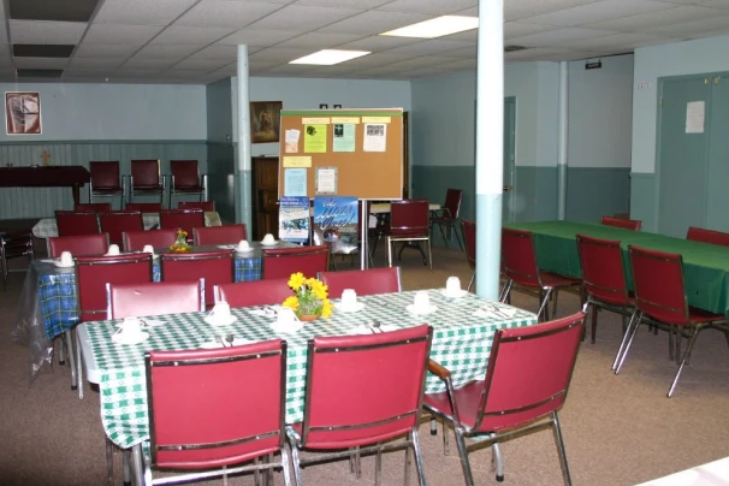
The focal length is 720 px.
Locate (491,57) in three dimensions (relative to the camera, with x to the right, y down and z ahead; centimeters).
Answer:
(77, -112, 437)

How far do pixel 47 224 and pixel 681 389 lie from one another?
635 centimetres

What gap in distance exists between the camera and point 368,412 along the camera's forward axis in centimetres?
271

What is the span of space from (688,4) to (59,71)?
8.69 metres

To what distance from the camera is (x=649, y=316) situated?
5.24 meters

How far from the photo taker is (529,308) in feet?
23.4

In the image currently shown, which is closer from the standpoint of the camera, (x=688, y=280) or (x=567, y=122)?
(x=688, y=280)

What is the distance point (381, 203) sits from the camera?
10445mm

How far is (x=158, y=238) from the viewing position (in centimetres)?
586

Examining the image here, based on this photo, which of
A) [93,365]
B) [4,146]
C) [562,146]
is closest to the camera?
[93,365]

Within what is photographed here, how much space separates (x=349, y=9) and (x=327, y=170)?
164cm

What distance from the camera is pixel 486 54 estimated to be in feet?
14.4

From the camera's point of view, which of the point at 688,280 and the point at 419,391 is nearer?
the point at 419,391

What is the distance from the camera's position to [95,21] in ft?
20.8

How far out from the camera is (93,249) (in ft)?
18.2

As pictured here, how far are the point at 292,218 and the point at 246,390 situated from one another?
437 centimetres

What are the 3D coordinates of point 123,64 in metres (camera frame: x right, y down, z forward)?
(-3.31, -2.45, 9.84)

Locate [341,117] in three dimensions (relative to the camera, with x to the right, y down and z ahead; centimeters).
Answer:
(-23, -122, 700)

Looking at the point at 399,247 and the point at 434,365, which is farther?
the point at 399,247

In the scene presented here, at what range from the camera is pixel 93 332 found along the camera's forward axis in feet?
10.3

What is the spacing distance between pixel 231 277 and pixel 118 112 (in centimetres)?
934

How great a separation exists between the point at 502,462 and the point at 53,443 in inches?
93.8

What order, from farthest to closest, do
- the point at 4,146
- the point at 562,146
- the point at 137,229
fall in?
1. the point at 4,146
2. the point at 562,146
3. the point at 137,229
